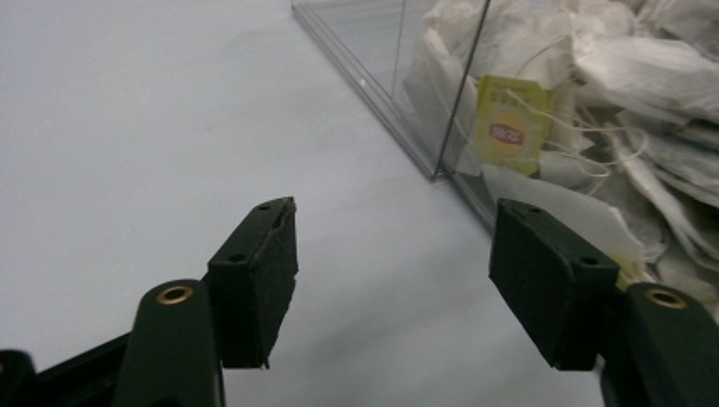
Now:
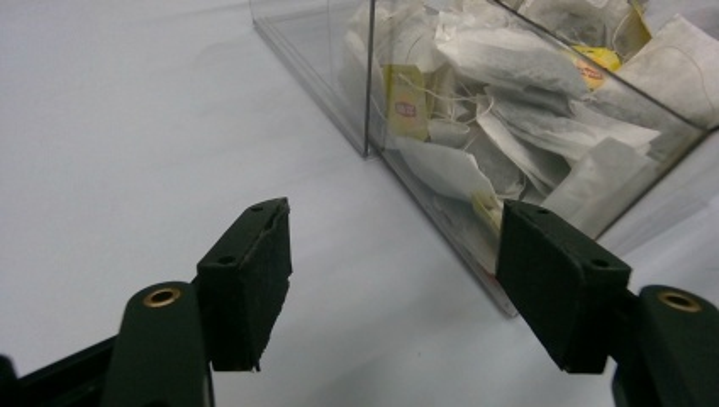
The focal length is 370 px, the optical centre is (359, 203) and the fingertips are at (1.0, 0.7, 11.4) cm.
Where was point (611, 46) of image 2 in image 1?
out of view
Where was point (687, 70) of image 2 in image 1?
out of view
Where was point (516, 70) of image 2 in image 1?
[686, 99]
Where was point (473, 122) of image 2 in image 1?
[616, 164]
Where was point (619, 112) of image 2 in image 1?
out of view
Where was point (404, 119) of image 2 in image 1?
[501, 145]
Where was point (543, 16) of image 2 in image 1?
[679, 22]
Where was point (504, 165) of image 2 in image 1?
[643, 218]
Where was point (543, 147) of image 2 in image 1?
[706, 202]
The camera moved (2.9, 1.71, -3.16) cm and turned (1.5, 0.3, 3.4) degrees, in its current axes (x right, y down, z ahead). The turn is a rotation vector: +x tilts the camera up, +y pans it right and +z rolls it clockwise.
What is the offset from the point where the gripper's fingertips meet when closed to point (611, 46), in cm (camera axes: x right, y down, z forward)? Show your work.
Same point in image 1: out of view, so can't triangulate
Estimated depth ≈ 17.2 cm
Right of the camera ≈ 11.9 cm
Down from the camera ≈ -7.4 cm
From the fingertips = (right, down, depth) - fingertips = (11.9, -7.4, 17.2) - (1.0, 0.7, 11.4) = (10.9, -8.1, 5.8) cm
Between the fingers? no
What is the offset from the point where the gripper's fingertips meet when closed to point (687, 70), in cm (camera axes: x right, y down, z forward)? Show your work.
Same point in image 1: out of view, so can't triangulate
Estimated depth ≈ 14.1 cm
Right of the camera ≈ 12.6 cm
Down from the camera ≈ -5.2 cm
From the fingertips = (right, down, depth) - fingertips = (12.6, -5.2, 14.1) - (1.0, 0.7, 11.4) = (11.6, -5.9, 2.7) cm
Between the fingers? no
